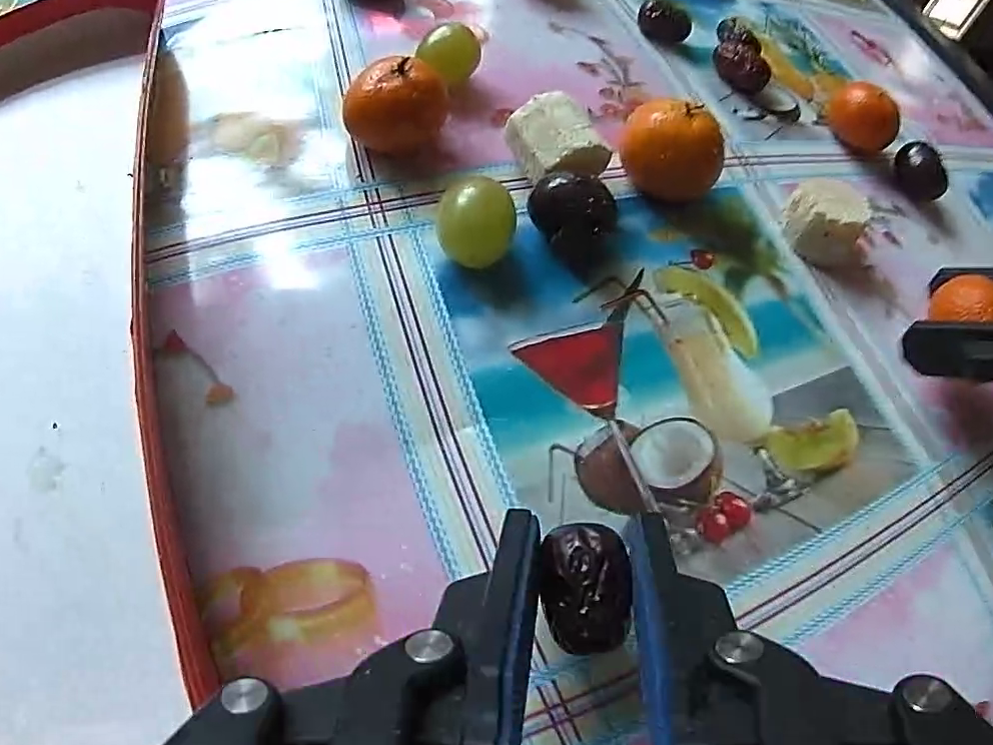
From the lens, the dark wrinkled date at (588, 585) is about 10.6 cm away.
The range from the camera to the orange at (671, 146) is 18.6 cm.
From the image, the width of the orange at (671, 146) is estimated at 3.4 cm.
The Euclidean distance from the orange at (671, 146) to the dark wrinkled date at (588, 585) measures 13.8 cm.
